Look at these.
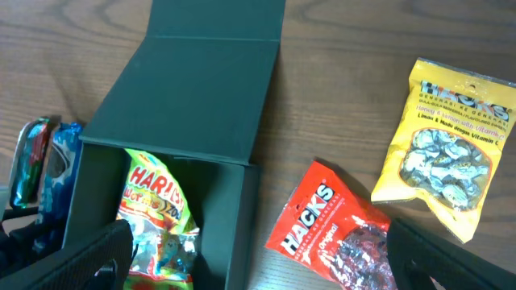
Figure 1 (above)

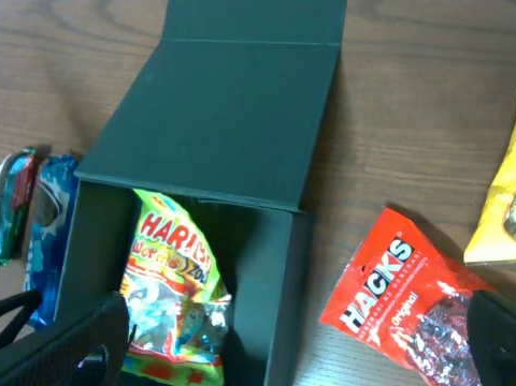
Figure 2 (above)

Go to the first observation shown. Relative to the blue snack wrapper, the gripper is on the right.
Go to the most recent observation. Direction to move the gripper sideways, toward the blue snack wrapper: left.
